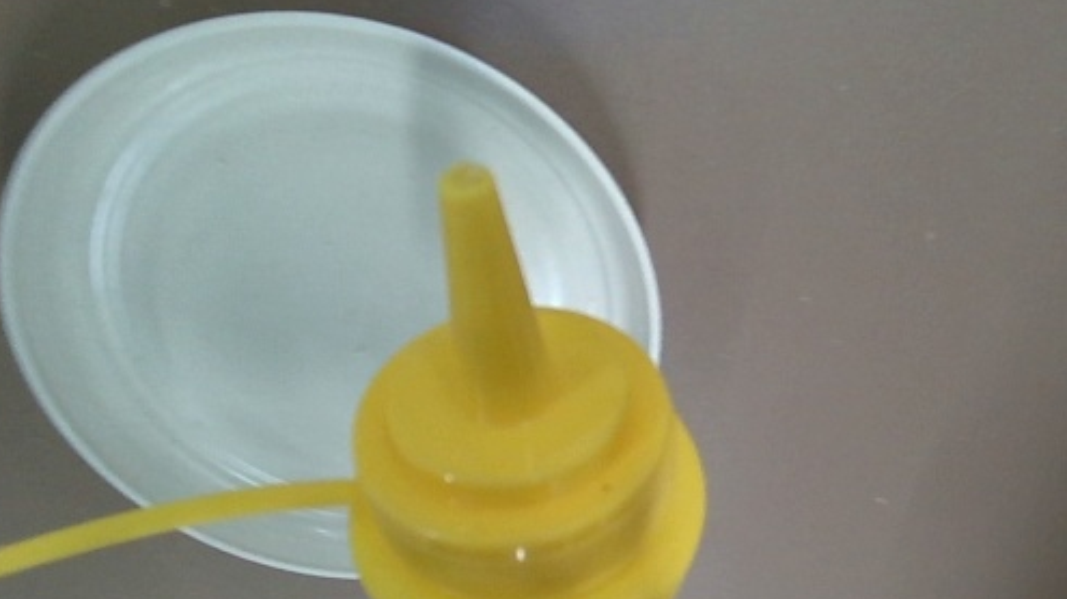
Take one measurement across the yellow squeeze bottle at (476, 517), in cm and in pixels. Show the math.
True size ≈ 3.7 cm
Edges: (357, 481), (680, 581)
Apparent size = √((680 − 357)² + (581 − 481)²) = 338 px
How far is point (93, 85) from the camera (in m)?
0.220
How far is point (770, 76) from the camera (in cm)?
26.1
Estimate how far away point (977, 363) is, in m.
0.327
